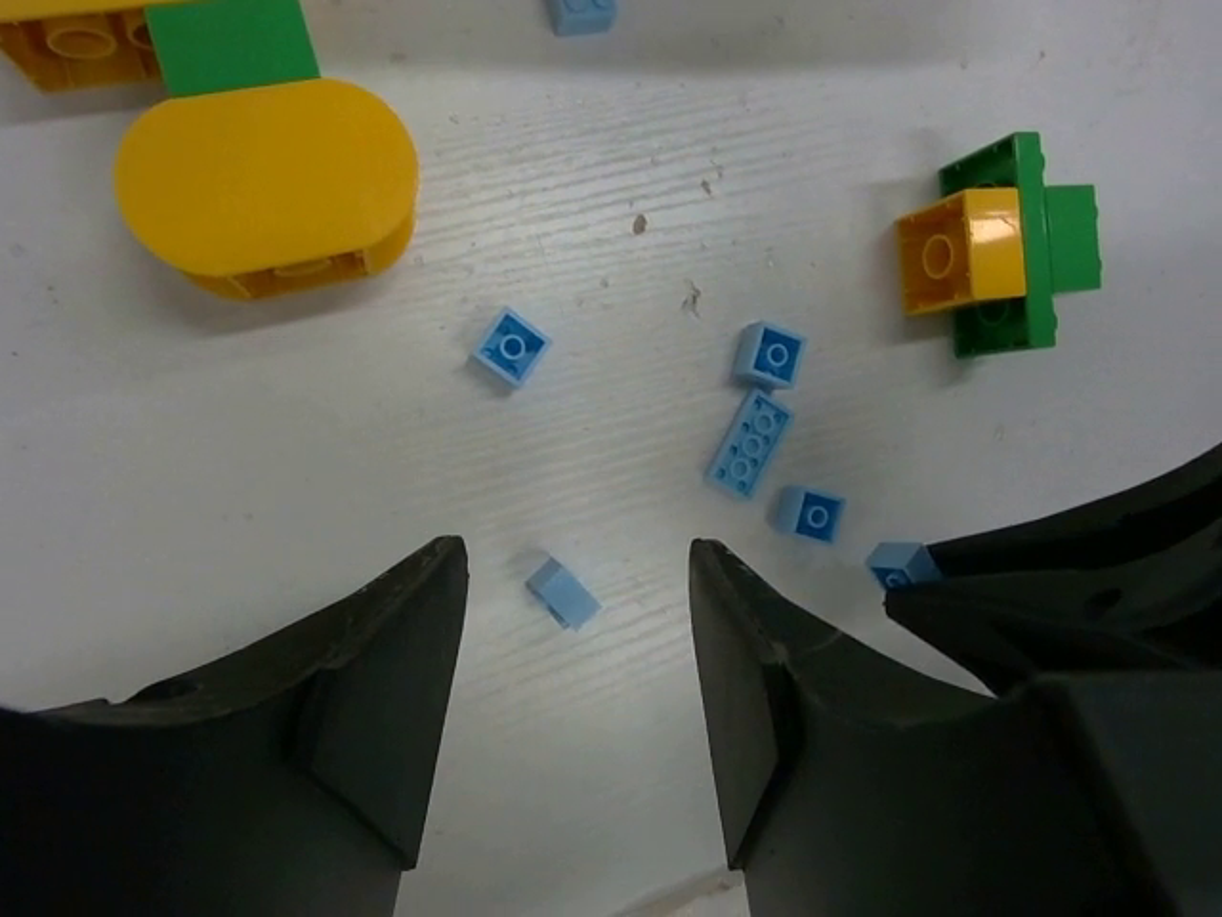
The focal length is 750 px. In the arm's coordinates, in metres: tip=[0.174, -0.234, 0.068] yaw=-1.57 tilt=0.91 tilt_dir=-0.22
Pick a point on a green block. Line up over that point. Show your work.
Green block: at (218, 46)
Spot straight below the gripper: (532, 524)
Gap right in the image ≈ -0.073 m
Gap up in the image ≈ 0.107 m
Image right, in the arm's axes = (cos(yaw), sin(yaw)) = (cos(-1.57), sin(-1.57)) = (0.001, -1.000)
Image up, in the arm's axes = (-sin(yaw), cos(yaw)) = (1.000, 0.001)
Move = gap right × image right + gap up × image up = -0.073 × (0.001, -1.000) + 0.107 × (1.000, 0.001) = (0.107, 0.073) m
New position = tip + move = (0.174, -0.234) + (0.107, 0.073) = (0.281, -0.161) m
Distance to move = √(0.107² + 0.073²) = 0.130 m
Lined up before the move (within 0.02 m)? 0.130 ≥ 0.02, so no
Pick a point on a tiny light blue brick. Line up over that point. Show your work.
Tiny light blue brick: at (770, 352)
Spot straight below the gripper: (532, 524)
Gap right in the image ≈ 0.068 m
Gap up in the image ≈ 0.049 m
Image right, in the arm's axes = (cos(yaw), sin(yaw)) = (cos(-1.57), sin(-1.57)) = (0.001, -1.000)
Image up, in the arm's axes = (-sin(yaw), cos(yaw)) = (1.000, 0.001)
Move = gap right × image right + gap up × image up = 0.068 × (0.001, -1.000) + 0.049 × (1.000, 0.001) = (0.049, -0.068) m
New position = tip + move = (0.174, -0.234) + (0.049, -0.068) = (0.223, -0.302) m
Distance to move = √(0.049² + (-0.068)²) = 0.084 m
Lined up before the move (within 0.02 m)? 0.084 ≥ 0.02, so no
